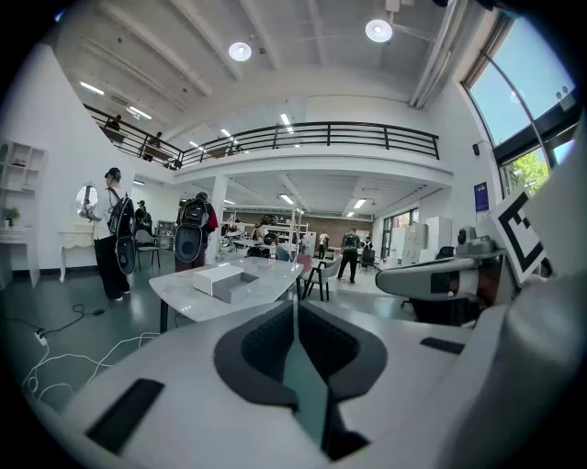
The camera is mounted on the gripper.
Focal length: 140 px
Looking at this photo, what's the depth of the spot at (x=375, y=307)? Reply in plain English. The spot at (x=375, y=307) is at a depth of 2.03 metres.
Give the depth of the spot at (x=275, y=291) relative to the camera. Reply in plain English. The z-distance from the camera to the spot at (x=275, y=291) is 0.71 metres.
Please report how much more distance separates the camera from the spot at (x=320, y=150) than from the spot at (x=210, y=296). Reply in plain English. The depth gap between the spot at (x=210, y=296) and the farther spot at (x=320, y=150) is 1.88 metres.
